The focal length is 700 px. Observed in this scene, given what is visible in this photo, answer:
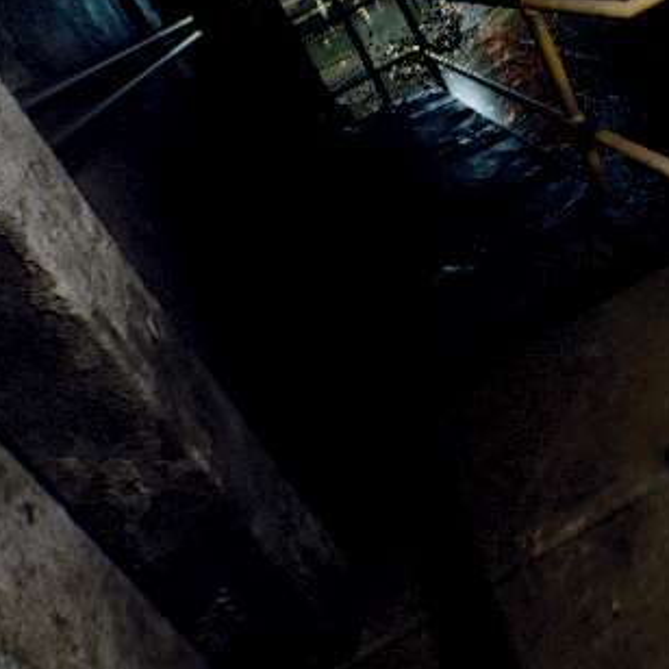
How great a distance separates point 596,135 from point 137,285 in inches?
59.7

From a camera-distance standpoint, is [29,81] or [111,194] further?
[111,194]

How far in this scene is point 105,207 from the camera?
1.97m

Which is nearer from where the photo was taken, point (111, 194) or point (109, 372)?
point (109, 372)

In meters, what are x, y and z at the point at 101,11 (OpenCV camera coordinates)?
(-0.96, -1.35, 2.88)

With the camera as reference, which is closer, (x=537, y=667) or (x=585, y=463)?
(x=537, y=667)

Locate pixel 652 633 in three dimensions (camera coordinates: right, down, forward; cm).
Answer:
(53, 48, 117)

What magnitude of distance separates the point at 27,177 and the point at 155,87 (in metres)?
2.27

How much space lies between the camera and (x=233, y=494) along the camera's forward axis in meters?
1.28

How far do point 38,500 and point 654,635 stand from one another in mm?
995

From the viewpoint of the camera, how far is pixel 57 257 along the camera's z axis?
3.54 feet

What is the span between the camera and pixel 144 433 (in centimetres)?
119

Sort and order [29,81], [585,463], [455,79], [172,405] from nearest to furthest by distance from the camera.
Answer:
[172,405]
[585,463]
[29,81]
[455,79]

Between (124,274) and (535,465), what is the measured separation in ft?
3.11

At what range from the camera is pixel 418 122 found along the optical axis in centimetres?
419

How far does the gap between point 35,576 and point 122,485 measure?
0.55ft

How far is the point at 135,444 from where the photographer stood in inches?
47.3

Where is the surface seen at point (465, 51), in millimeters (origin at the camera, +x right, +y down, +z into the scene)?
(1943, -4210, 9633)

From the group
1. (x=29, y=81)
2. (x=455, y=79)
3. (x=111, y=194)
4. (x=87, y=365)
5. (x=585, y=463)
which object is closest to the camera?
(x=87, y=365)

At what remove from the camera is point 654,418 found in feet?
4.85

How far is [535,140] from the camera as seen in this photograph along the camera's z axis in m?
5.64

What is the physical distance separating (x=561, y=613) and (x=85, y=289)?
972 mm
